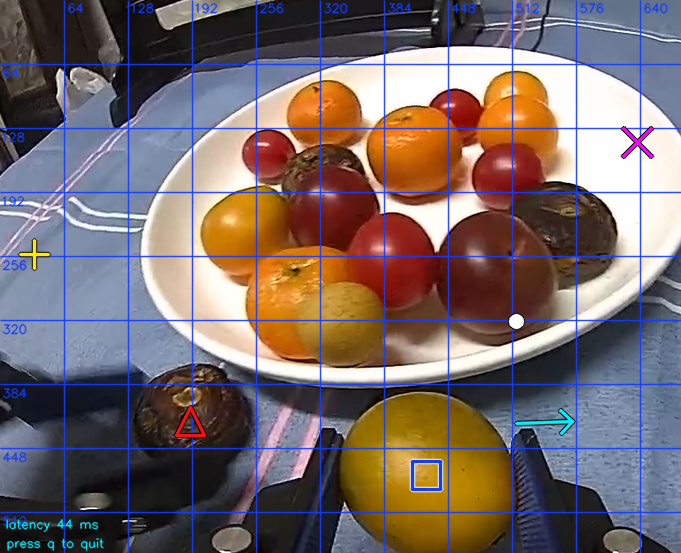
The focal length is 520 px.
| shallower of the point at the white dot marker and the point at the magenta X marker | The point at the white dot marker. |
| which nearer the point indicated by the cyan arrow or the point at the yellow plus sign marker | The point indicated by the cyan arrow. |
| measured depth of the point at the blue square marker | 9.8 cm. |
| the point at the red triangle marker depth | 16.9 cm. |
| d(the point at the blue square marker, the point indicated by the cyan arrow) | 7.8 cm. |
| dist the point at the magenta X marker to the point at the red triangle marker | 22.9 cm. |
